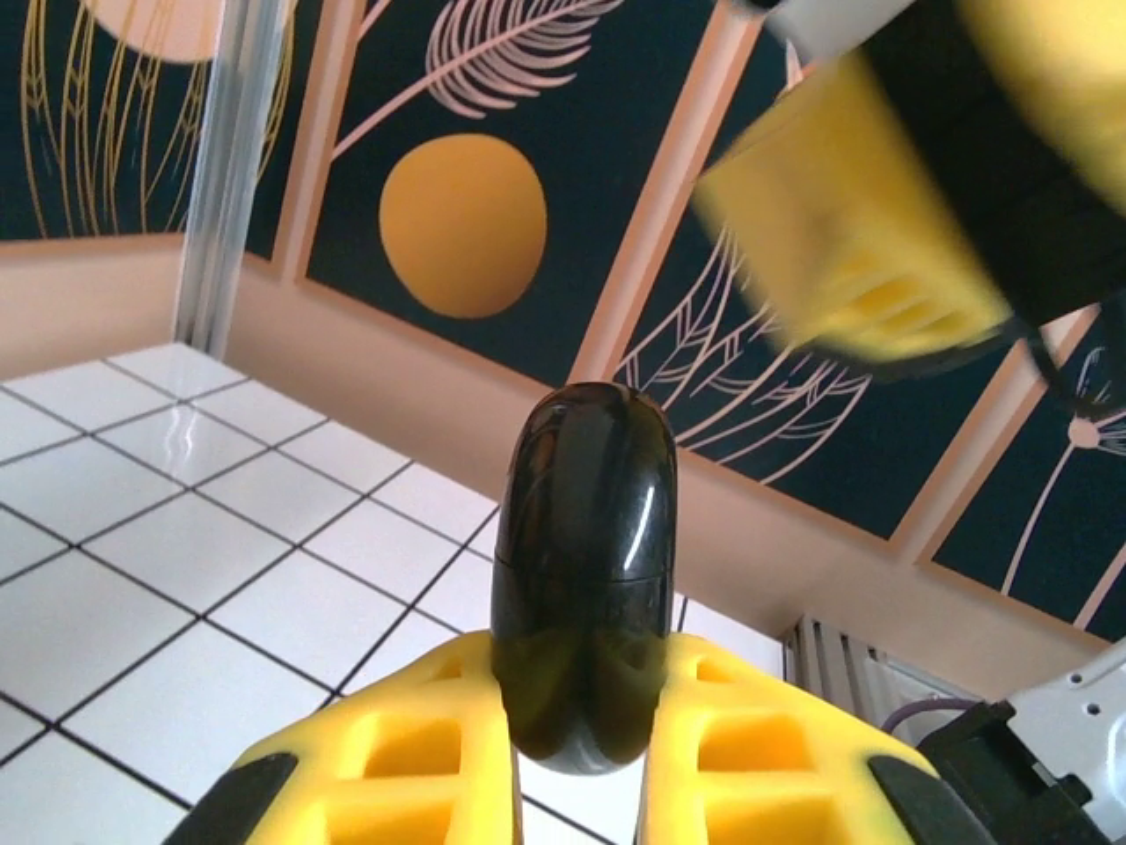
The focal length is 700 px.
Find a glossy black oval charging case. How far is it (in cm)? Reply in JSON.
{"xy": [588, 514], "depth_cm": 7.2}
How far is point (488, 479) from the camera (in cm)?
75.8
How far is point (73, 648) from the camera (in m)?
0.39
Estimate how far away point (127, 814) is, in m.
0.32
